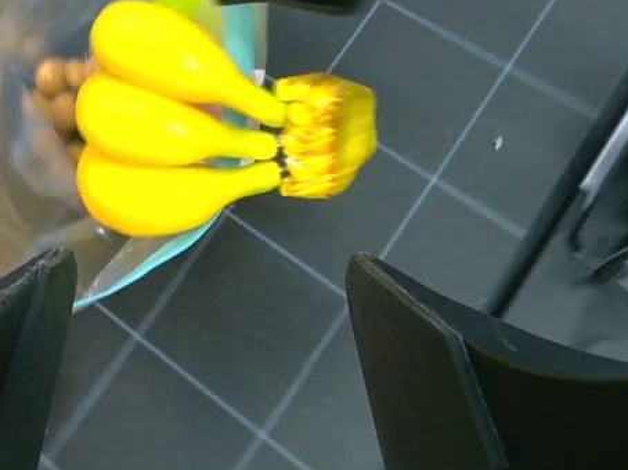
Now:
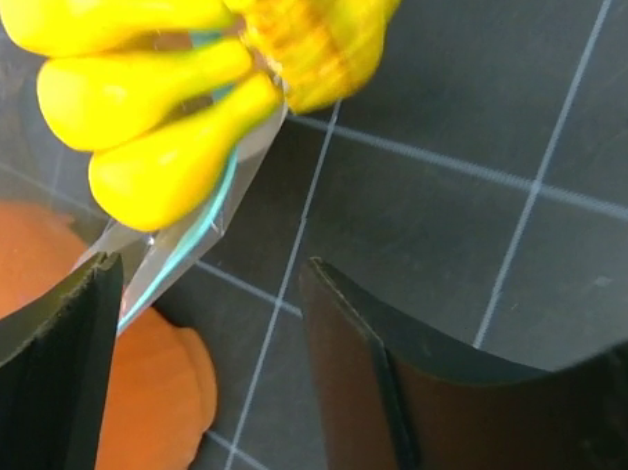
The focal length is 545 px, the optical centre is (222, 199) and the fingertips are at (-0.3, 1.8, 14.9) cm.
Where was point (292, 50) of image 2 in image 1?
[310, 159]
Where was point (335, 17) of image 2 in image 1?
[340, 153]
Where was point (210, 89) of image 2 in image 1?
[243, 158]
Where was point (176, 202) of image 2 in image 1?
[176, 222]
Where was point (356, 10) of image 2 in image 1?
[349, 154]
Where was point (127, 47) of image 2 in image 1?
[201, 106]
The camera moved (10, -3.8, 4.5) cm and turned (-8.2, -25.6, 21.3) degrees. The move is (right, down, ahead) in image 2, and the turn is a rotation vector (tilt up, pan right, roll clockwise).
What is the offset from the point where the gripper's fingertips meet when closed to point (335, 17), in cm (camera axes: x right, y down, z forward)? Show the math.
Match in image 1: (340, 153)
Lens distortion: small
With the camera's turn undone = (340, 153) rotated by (8.2, 25.6, -21.3) degrees = (596, -50)
Disparity in x = 596 - 335 = 261 px
Pixels from centre = 596 - 222 = 374 px
Depth = (focal length * move right - pixels from centre * move ahead) / disparity = (545 * 10 - 374 * 4.5) / 261 = (5450 - 1683) / 261 = 3767 / 261 = 14.4 cm
Right of the camera = (x - centre x) * depth / focal length = (335 - 222) * 14.4 / 545 = 3.0 cm
Down from the camera = (y - centre y) * depth / focal length = (17 - 199) * 14.4 / 545 = -4.8 cm
Offset = (right, down, depth) - fingertips = (3.0, -4.8, 14.4) - (-0.3, 1.8, 14.9) = (3.3, -6.6, -0.5) cm
If I closed now, would that point be between the fingertips? no
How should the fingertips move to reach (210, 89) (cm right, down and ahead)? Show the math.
Match in image 1: (243, 158)
Lens distortion: small
With the camera's turn undone = (243, 158) rotated by (8.2, 25.6, -21.3) degrees = (471, 13)
Disparity in x = 471 - 210 = 261 px
Pixels from centre = 471 - 222 = 249 px
Depth = (focal length * move right - pixels from centre * move ahead) / disparity = (545 * 10 - 249 * 4.5) / 261 = (5450 - 1120.5) / 261 = 4329.5 / 261 = 16.6 cm
Right of the camera = (x - centre x) * depth / focal length = (210 - 222) * 16.6 / 545 = -0.4 cm
Down from the camera = (y - centre y) * depth / focal length = (89 - 199) * 16.6 / 545 = -3.4 cm
Offset = (right, down, depth) - fingertips = (-0.4, -3.4, 16.6) - (-0.3, 1.8, 14.9) = (-0.1, -5.2, 1.7) cm
If I closed now, would that point be between the fingertips? no
